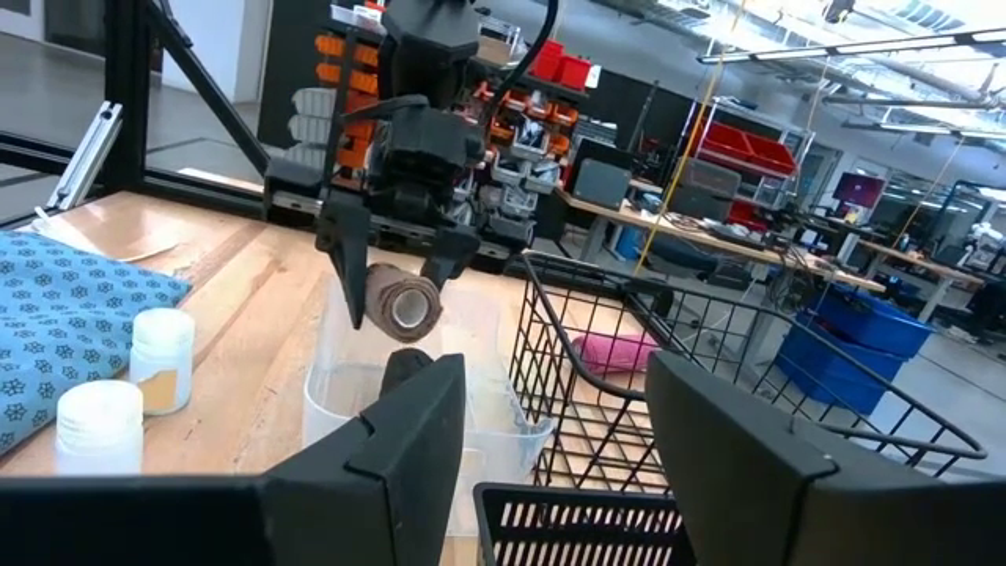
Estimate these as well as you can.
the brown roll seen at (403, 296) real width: 0.046 meters
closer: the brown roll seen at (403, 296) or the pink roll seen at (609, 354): The brown roll
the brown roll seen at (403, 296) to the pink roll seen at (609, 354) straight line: 0.344 meters
